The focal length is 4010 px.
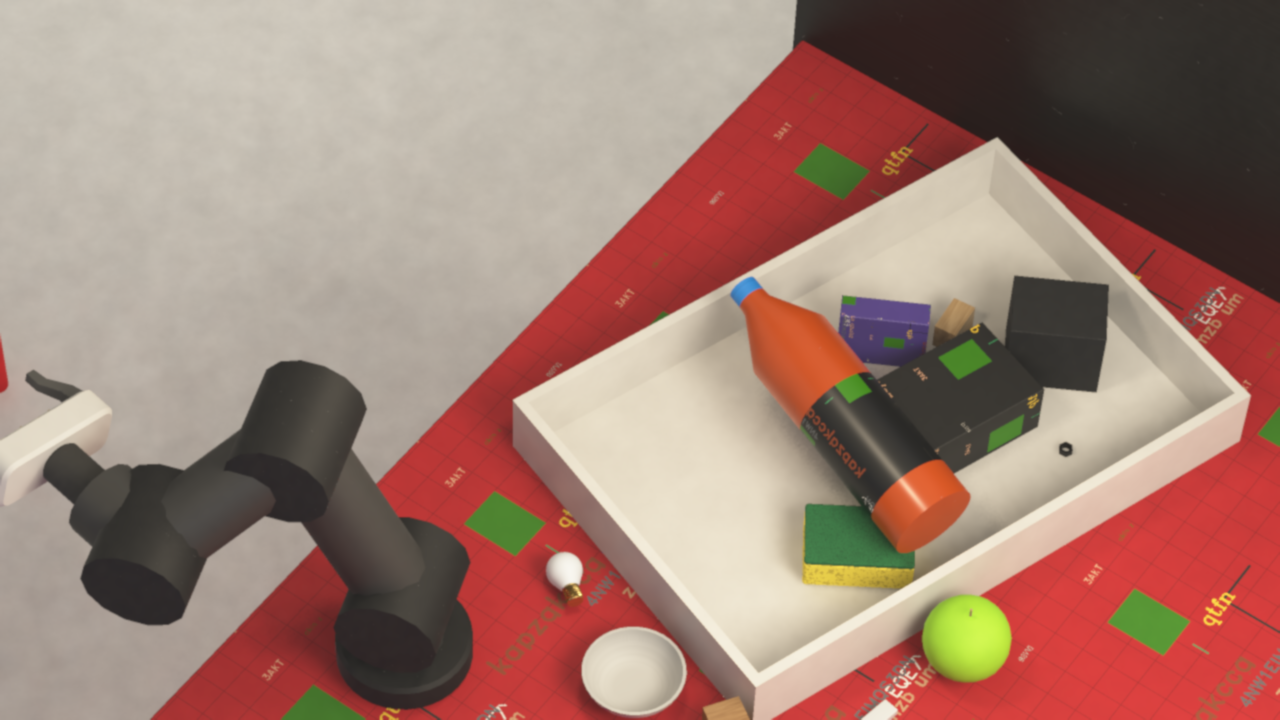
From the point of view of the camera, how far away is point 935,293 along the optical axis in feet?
13.393

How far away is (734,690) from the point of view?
3753 mm

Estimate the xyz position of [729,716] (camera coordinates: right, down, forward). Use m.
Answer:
(0.083, 0.331, 3.728)

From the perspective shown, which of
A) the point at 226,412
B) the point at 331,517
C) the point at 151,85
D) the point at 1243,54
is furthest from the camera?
the point at 151,85

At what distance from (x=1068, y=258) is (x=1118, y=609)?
41.3 centimetres

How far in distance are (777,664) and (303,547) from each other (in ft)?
3.431

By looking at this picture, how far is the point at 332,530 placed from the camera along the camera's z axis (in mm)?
3606

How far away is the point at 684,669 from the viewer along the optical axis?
3.765 metres

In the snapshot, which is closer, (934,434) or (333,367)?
(934,434)

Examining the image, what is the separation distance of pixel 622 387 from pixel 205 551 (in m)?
0.575

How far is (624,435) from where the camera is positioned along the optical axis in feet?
13.004

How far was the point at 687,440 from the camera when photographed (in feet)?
12.998

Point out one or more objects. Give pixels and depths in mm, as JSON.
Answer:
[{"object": "bowl", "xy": [633, 672], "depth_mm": 3793}]

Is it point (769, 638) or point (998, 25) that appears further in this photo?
point (998, 25)

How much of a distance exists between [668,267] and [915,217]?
258mm

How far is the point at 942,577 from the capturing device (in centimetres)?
378.3

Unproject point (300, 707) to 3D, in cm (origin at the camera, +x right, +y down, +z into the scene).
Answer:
(-31.9, 32.6, 376.5)

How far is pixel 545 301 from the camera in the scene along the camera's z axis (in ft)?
15.925
